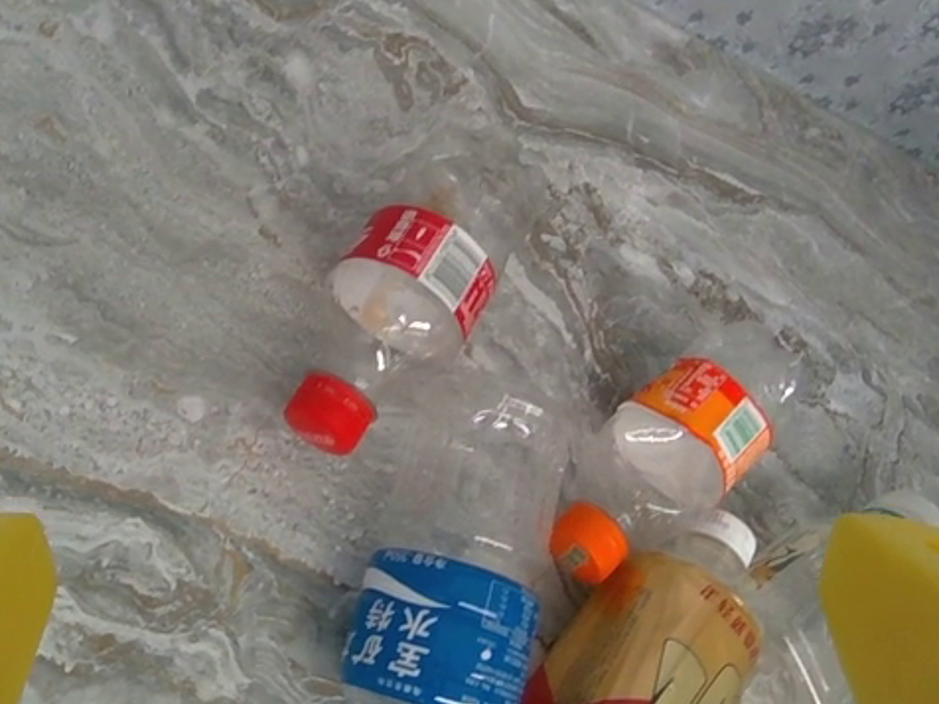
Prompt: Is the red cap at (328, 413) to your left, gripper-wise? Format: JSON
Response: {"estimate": true}

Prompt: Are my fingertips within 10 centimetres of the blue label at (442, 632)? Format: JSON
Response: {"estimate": false}

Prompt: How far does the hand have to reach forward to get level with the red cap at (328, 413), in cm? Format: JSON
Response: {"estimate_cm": 15.9}

